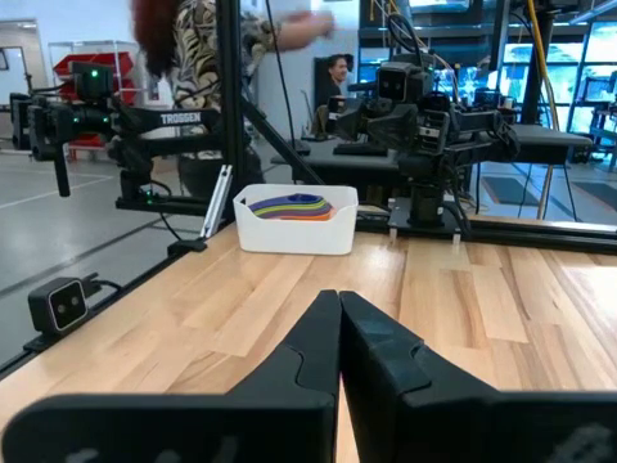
Operator: Distance of point (588,196) from the lens?
A: 4.163 m
B: 7.775 m
Robot: A
Operator: Please determine whether point (573,224) is closer to the camera than point (9,233).
A: No
B: Yes
Robot: B
Operator: If I drew a straight line from point (545,296) to point (120,349), how long would it be?
A: 0.507 m
B: 0.242 m
Robot: A
Operator: Taking 1 m as the threshold, is point (545,296) beyond it from the camera?
A: No
B: Yes
Robot: A
Operator: Is point (270,407) in front of point (91,377), as seen from the camera?
A: Yes
B: No
Robot: A
Operator: How far is point (120,349) from me, looking through this camera?
A: 0.244 m
B: 1.194 m
C: 0.414 m
D: 0.703 m
Robot: C
